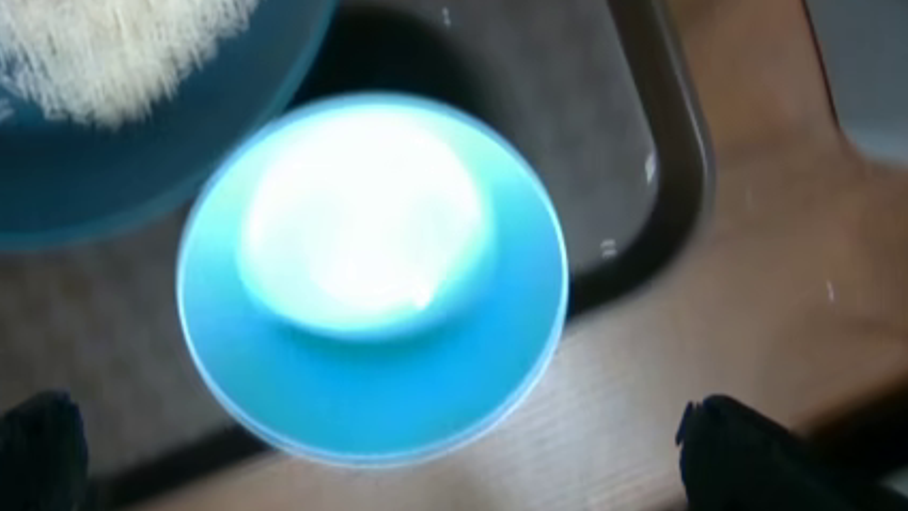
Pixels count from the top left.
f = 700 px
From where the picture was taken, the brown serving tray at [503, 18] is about 24 cm away.
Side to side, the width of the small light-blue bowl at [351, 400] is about 12 cm.
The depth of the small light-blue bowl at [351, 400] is 25 cm.
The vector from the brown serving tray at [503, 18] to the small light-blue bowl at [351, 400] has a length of 14 cm.
